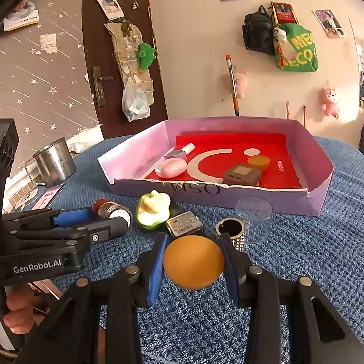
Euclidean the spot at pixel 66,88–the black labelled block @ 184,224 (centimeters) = 85.7
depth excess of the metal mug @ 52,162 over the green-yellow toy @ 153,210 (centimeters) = 20.1
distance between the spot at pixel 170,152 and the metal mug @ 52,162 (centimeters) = 33.8
